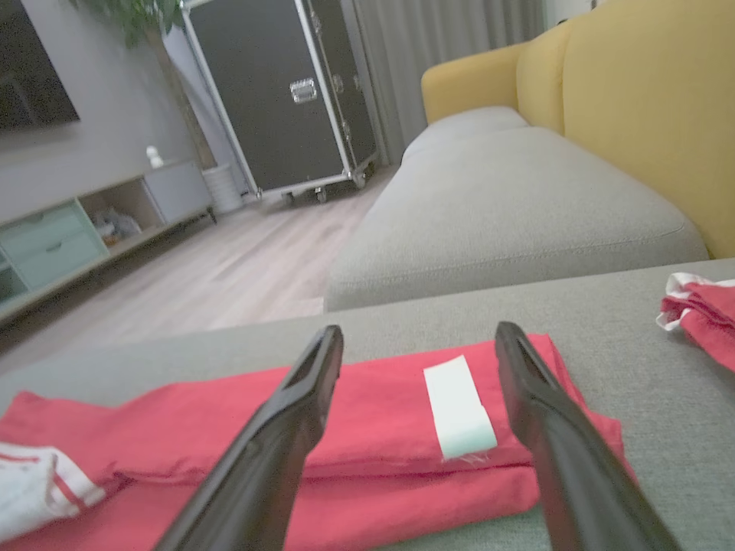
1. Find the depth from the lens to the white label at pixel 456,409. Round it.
19 centimetres
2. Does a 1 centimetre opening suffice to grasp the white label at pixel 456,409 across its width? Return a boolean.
False
